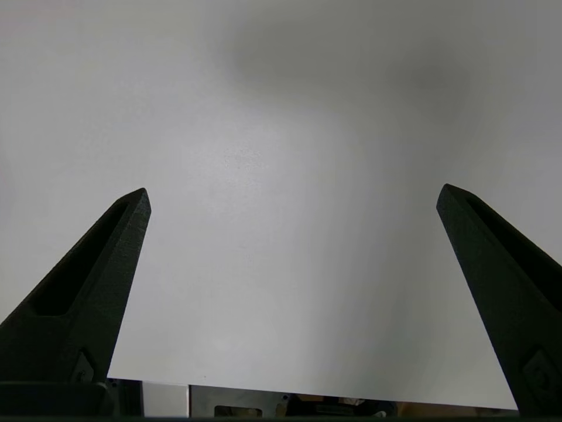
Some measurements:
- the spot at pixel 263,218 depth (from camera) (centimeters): 25.6
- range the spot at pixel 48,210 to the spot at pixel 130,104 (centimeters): 9.7
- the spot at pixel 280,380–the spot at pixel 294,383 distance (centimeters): 1.2
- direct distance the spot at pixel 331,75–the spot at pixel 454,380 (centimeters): 26.2
